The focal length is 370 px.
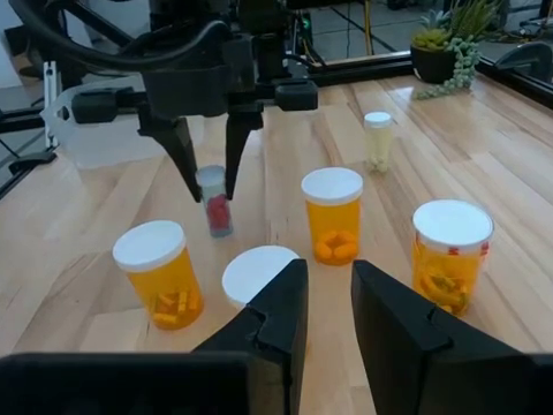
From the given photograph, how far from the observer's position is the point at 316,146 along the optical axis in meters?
0.490

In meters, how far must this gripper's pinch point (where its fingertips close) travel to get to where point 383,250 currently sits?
0.207

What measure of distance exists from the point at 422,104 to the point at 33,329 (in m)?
0.557

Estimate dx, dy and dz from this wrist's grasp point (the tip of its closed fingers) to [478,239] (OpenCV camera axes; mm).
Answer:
(97, -1, 94)

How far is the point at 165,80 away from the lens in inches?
8.84

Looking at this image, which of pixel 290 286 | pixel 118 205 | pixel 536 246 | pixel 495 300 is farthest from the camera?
pixel 118 205

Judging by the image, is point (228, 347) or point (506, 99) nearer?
point (228, 347)

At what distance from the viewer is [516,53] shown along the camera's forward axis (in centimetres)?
60.3

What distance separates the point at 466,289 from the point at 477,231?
0.141 ft

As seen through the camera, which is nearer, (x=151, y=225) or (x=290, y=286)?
(x=290, y=286)

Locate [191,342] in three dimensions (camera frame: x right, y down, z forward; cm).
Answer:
(-5.7, 9.2, 25.5)

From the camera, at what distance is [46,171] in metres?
0.539

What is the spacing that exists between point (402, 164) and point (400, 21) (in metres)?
4.648

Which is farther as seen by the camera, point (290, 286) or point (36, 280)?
point (36, 280)

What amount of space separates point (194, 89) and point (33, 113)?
2.118 ft

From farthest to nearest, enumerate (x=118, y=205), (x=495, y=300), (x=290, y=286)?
(x=118, y=205) → (x=495, y=300) → (x=290, y=286)

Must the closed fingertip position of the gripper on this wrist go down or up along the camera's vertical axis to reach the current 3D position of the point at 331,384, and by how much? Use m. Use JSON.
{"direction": "down", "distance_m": 0.084}

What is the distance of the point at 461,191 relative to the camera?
0.361m

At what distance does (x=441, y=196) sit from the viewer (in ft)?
1.178

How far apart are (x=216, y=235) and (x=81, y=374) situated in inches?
12.57

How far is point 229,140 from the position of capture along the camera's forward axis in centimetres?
30.0

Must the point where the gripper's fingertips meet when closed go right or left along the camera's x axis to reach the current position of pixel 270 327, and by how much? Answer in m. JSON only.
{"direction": "left", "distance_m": 0.017}

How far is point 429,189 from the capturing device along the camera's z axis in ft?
1.219

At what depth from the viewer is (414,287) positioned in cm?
25.0

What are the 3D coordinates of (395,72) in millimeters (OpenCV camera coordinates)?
(229, -260, 706)

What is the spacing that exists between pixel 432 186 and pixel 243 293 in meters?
0.263

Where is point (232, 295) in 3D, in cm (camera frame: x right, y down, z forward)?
(-2.2, 4.5, 19.1)
